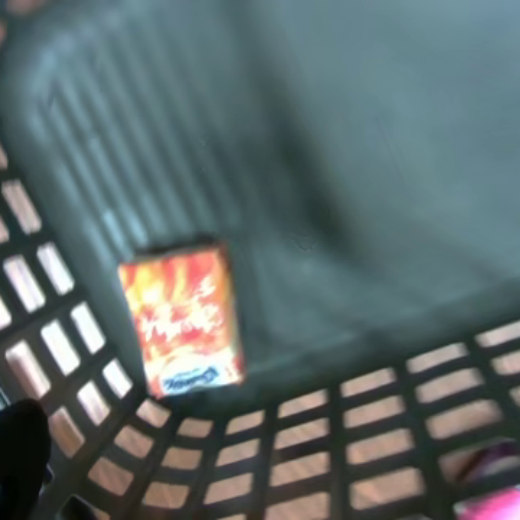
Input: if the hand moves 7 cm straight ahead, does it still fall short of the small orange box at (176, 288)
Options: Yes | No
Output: Yes
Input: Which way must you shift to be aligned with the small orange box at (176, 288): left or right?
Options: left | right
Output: left
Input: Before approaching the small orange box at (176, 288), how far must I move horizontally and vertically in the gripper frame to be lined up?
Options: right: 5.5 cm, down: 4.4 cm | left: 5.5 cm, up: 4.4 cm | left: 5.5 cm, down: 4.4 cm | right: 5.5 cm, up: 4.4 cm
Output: left: 5.5 cm, down: 4.4 cm
